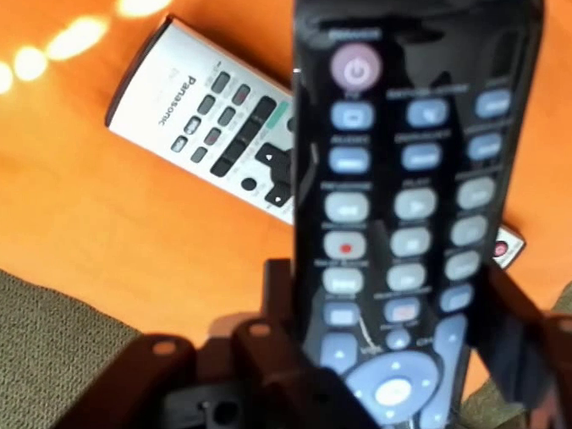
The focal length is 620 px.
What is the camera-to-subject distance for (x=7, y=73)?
9.88 inches

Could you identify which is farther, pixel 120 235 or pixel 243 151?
pixel 120 235

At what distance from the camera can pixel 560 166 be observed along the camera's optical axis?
27.4 centimetres

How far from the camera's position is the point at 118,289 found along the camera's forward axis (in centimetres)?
30.7

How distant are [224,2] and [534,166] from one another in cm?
14.8

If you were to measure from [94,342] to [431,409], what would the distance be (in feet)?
0.966

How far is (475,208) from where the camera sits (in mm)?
135

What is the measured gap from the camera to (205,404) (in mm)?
115

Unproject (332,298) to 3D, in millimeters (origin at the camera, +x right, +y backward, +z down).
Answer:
(11, -143, 19)

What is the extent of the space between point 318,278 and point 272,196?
0.118 m

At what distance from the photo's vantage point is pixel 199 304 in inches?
12.24

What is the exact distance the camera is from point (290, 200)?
260mm

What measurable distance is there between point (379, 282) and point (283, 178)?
0.118m

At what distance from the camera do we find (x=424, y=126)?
120 mm

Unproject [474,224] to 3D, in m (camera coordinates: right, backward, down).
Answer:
(0.041, -0.137, 0.002)

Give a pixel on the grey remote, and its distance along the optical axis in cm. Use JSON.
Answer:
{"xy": [185, 110], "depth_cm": 23.4}

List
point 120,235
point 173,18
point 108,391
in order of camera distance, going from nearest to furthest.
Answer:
point 108,391 < point 173,18 < point 120,235

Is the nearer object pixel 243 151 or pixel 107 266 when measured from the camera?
pixel 243 151
